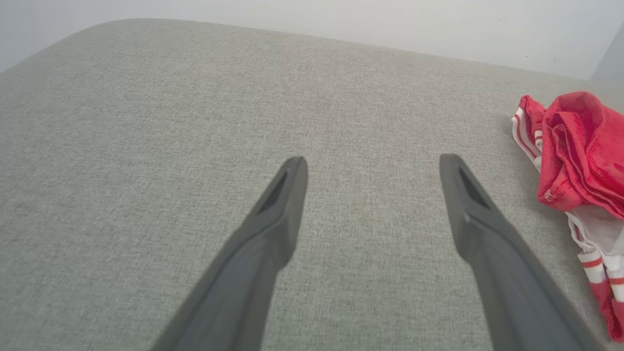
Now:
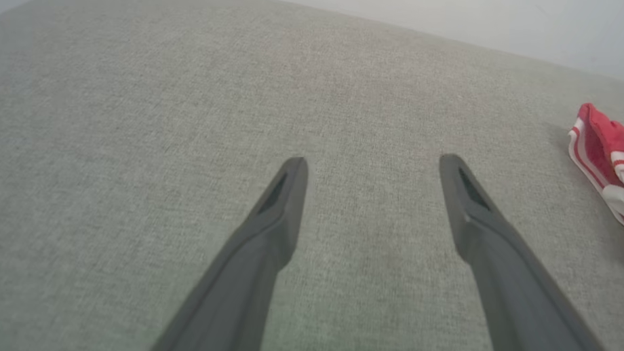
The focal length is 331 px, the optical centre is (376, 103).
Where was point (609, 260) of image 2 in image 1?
[537, 214]
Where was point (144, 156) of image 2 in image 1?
[172, 159]
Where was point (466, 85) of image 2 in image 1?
[429, 90]
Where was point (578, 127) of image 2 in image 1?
[519, 114]
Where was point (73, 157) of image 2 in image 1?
[117, 163]
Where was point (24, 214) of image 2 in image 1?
[85, 205]
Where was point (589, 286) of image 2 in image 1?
[519, 232]
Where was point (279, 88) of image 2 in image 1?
[273, 102]
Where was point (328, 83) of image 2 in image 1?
[313, 96]
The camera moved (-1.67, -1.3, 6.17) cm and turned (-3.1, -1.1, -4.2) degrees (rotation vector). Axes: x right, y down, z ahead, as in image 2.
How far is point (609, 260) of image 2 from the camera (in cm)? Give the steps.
In image 1: (537, 214)
Lens distortion: too large to triangulate
Depth: about 19.0 cm
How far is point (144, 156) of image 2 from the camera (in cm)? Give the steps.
In image 1: (172, 159)
Lens distortion: small
With the camera's turn undone = (172, 159) rotated by (3.1, 1.1, 4.2) degrees = (179, 126)
Parallax in x = 179 - 144 = 35 px
Pixels from centre = 179 - 376 = -197 px
Depth = (focal length * move right - pixels from centre * move ahead) / parallax = (331 * (-1.67) - (-197) * 6.17) / 35 = (-552.77 - (-1215.49)) / 35 = 662.72 / 35 = 18.9 cm
